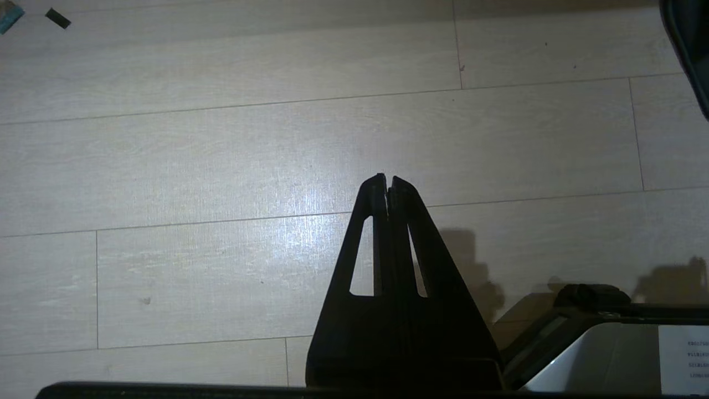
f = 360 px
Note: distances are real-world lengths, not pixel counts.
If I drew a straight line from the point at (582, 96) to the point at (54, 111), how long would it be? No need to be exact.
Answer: Estimated: 913 mm.
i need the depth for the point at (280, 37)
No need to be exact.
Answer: That's 624 mm.
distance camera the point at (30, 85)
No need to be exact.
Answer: It's about 626 mm away.
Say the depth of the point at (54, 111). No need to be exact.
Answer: That's 622 mm.
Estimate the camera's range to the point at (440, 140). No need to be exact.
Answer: It's 607 mm away.
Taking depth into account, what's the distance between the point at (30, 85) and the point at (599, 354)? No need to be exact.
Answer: That's roughly 923 mm.
